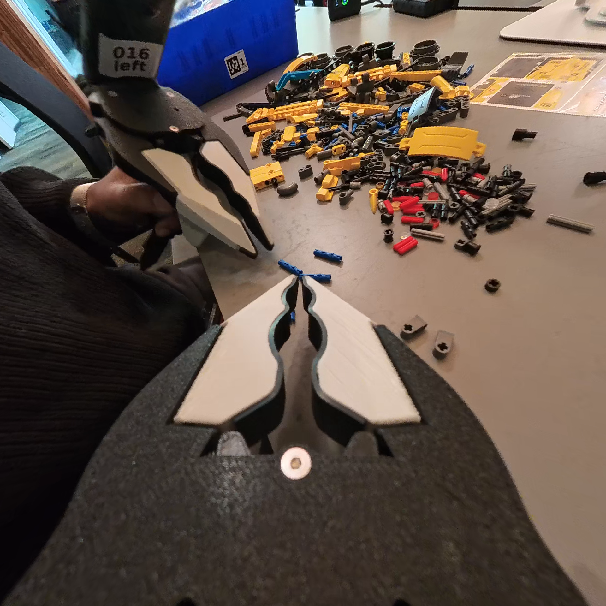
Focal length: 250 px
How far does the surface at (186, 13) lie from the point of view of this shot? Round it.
roughly 16 in

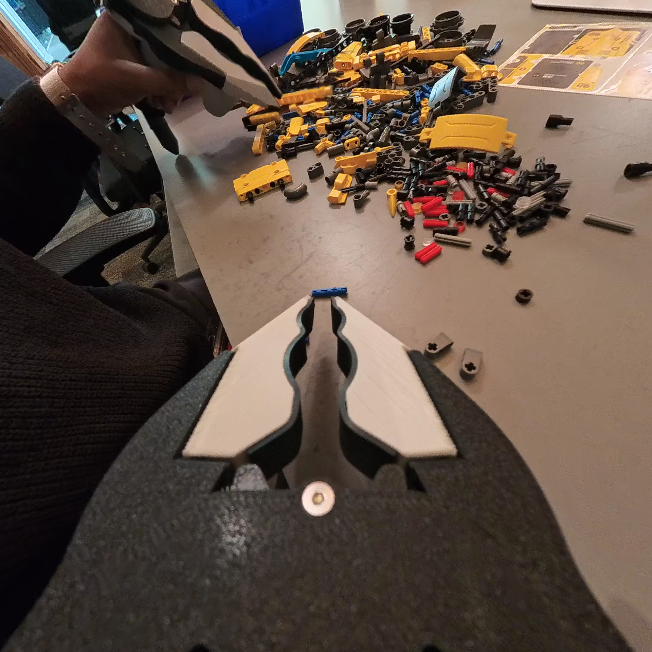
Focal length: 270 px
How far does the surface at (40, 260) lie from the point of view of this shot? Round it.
roughly 16 in

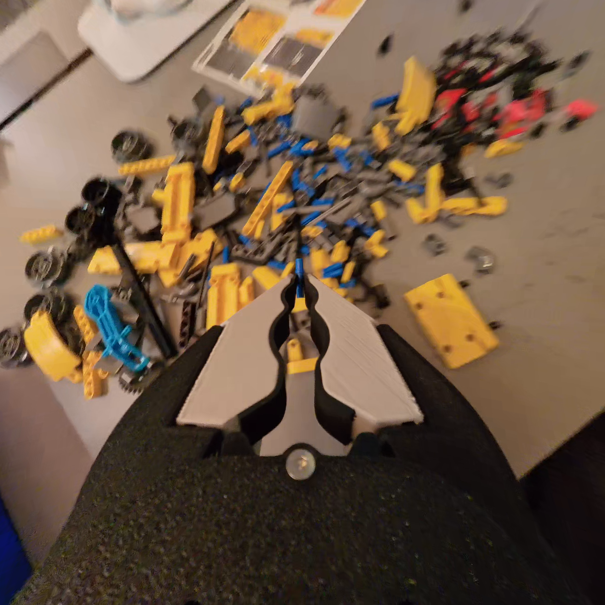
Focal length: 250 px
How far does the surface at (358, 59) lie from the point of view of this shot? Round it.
roughly 9 in

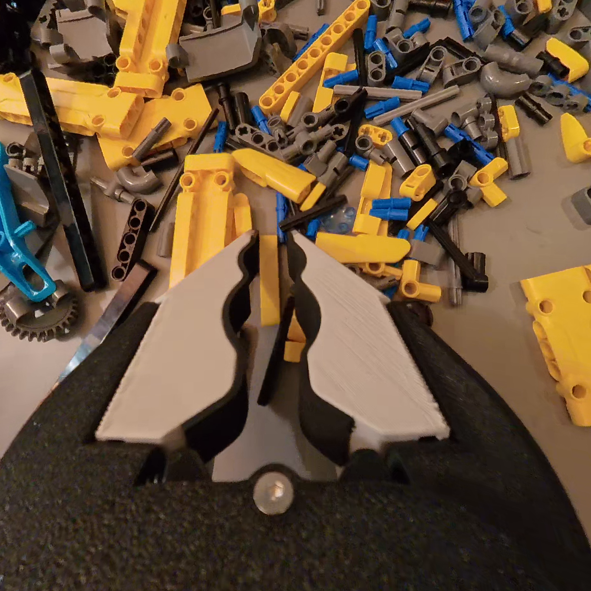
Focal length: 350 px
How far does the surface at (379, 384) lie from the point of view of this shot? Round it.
roughly 3 in

